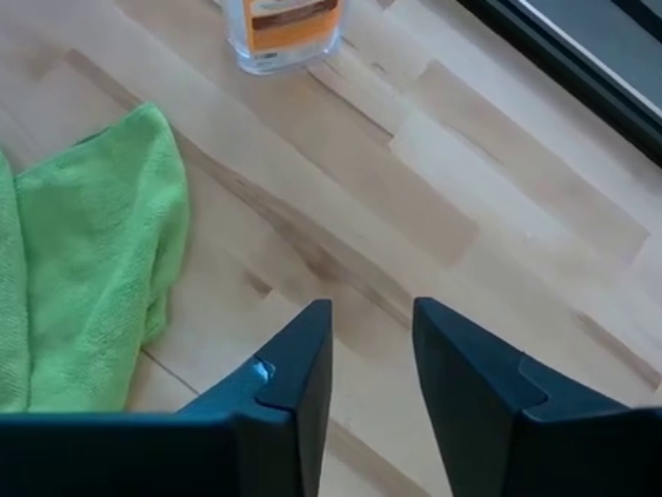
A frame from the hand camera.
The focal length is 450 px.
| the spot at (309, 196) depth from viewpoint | 13.0 inches. |
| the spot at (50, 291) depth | 11.5 inches. |
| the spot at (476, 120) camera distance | 13.9 inches. |
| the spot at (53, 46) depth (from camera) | 12.9 inches. |
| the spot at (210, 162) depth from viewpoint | 12.9 inches. |
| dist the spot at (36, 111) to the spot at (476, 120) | 12.8 inches. |
